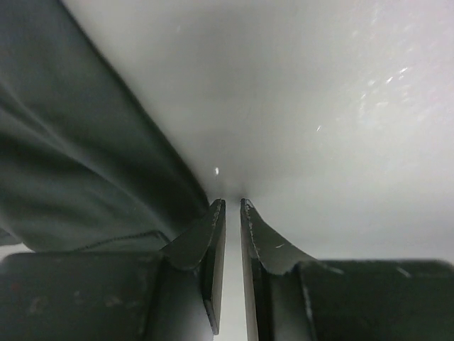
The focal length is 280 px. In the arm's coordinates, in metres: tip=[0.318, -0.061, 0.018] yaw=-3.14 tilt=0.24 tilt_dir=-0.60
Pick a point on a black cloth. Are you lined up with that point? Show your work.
Black cloth: at (93, 179)
Spot straight below the gripper: (233, 201)
Gap right in the picture: about -0.069 m
Gap up in the picture: about 0.018 m
Picture right, in the arm's axes = (cos(yaw), sin(yaw)) = (cos(-3.14), sin(-3.14)) = (-1.000, -0.002)
Picture up, in the arm's axes = (-sin(yaw), cos(yaw)) = (0.002, -1.000)
Move = gap right * picture right + gap up * picture up = -0.069 * (-1.000, -0.002) + 0.018 * (0.002, -1.000) = (0.069, -0.018) m
Goal = tip + move = (0.318, -0.061) + (0.069, -0.018) = (0.387, -0.079) m
Length of the move = sqrt(0.069^2 + (-0.018)^2) = 0.071 m
Lined up (within 0.02 m)? 0.071 >= 0.02, so no
